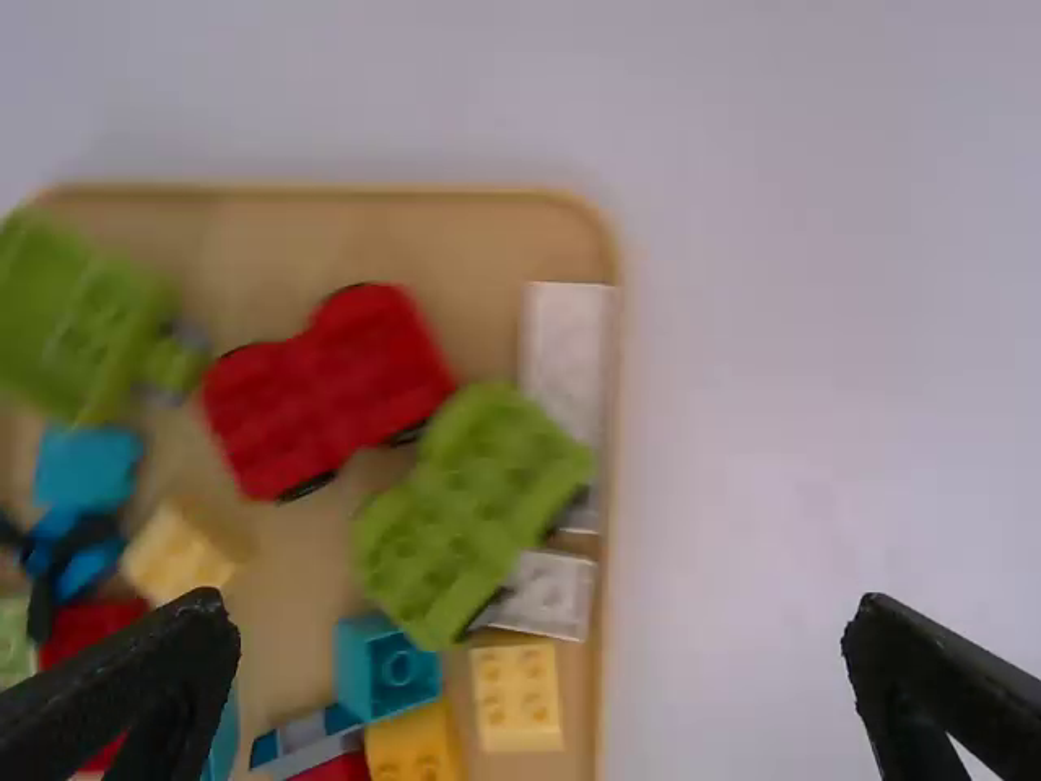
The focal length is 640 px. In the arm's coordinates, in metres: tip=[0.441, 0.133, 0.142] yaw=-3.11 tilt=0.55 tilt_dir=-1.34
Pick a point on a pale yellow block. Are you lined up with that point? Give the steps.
Pale yellow block: at (514, 676)
Spot straight below the gripper: (584, 516)
Offset right in the picture: about -0.026 m
Offset up in the picture: about -0.059 m
Picture right, in the arm's axes = (cos(yaw), sin(yaw)) = (cos(-3.11), sin(-3.11)) = (-1.000, -0.032)
Picture up, in the arm's axes = (-sin(yaw), cos(yaw)) = (0.032, -1.000)
Move = offset right * picture right + offset up * picture up = -0.026 * (-1.000, -0.032) + (-0.059) * (0.032, -1.000) = (0.024, 0.060) m
Goal = tip + move = (0.441, 0.133) + (0.024, 0.060) = (0.465, 0.193) m
Distance to move = sqrt(0.024^2 + 0.060^2) = 0.065 m
Lined up (within 0.02 m)? 0.065 >= 0.02, so no
